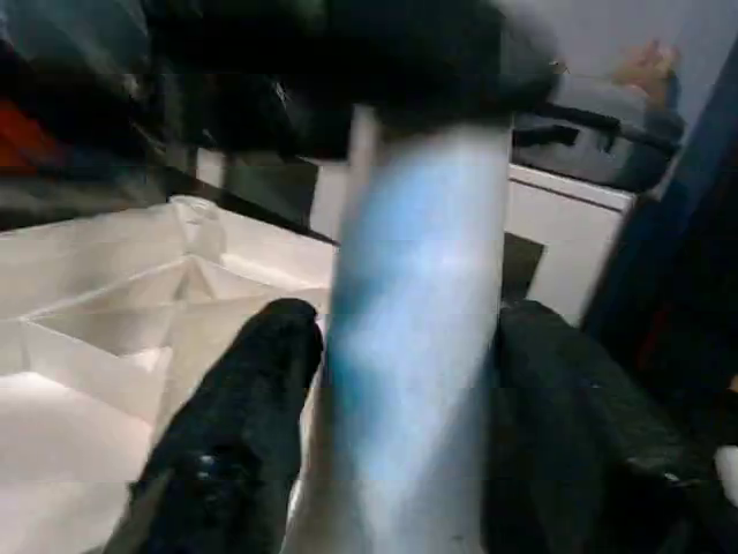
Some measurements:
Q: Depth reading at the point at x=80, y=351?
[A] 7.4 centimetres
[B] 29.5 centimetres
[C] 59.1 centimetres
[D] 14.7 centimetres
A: [B]
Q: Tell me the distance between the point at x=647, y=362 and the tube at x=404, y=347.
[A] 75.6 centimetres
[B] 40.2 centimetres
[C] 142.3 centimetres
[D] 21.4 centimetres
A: [A]
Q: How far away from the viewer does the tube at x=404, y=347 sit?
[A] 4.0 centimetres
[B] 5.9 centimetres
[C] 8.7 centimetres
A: [C]
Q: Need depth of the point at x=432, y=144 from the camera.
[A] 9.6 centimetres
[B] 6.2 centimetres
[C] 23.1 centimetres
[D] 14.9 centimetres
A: [A]
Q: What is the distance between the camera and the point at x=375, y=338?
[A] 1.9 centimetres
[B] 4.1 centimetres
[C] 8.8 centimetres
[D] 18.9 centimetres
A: [C]
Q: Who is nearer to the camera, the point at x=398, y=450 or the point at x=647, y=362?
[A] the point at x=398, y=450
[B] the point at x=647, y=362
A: [A]
